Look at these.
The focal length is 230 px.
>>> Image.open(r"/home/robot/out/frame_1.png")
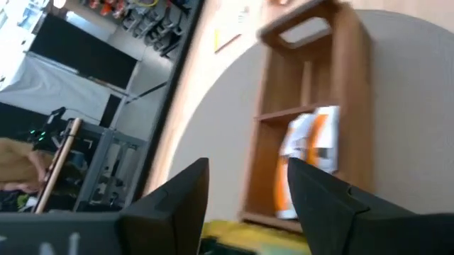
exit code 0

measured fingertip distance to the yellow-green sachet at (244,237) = 2.4 in
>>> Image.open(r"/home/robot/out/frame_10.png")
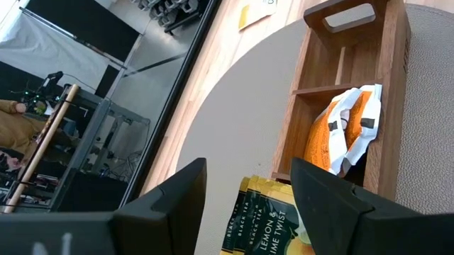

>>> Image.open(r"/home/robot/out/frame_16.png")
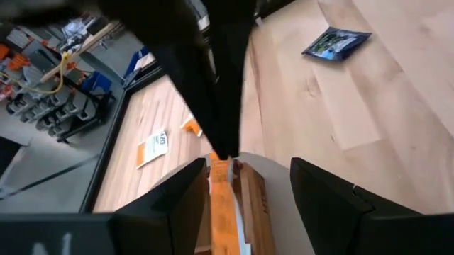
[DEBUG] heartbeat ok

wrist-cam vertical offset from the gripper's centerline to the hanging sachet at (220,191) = down: 0.4 in
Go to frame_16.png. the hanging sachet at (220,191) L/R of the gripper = left
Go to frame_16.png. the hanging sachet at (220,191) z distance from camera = 4.3 in
